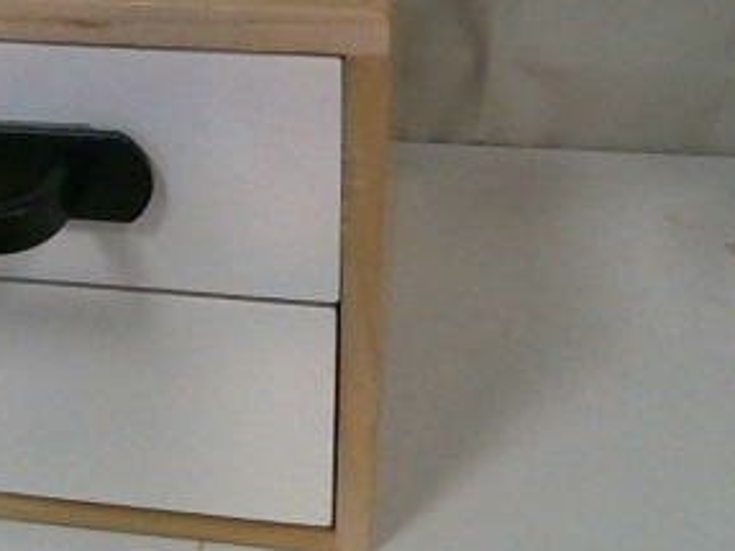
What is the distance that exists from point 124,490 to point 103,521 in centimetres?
2.1

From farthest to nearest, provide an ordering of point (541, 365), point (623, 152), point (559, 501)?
point (623, 152)
point (541, 365)
point (559, 501)

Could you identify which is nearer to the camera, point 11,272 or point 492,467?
point 11,272

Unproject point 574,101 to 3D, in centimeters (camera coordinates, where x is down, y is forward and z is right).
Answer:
(-10.2, 59.7, 12.0)

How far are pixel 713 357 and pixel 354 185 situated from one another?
0.263 metres

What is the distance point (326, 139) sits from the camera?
0.269 meters

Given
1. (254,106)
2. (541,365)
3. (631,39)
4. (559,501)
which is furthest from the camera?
(631,39)

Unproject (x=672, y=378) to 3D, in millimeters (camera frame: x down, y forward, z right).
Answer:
(43, 467, 132)

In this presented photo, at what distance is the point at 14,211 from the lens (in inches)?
9.96

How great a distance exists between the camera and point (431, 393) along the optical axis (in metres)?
0.450

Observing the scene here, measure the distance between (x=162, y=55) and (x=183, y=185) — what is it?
0.131ft

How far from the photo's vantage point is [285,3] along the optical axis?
0.253 meters

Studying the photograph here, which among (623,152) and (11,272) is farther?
(623,152)

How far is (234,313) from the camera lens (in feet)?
1.013

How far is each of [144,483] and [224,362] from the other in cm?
7.0

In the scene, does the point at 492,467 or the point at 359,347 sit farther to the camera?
the point at 492,467

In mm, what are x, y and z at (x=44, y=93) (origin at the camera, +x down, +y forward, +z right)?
(-49, 266, -87)

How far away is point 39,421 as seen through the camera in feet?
1.142

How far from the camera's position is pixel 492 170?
0.598 m

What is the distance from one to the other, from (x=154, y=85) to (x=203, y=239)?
0.164 ft

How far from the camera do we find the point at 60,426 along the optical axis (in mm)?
348

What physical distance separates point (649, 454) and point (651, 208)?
0.182 metres

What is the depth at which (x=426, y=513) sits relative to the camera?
39.7 cm
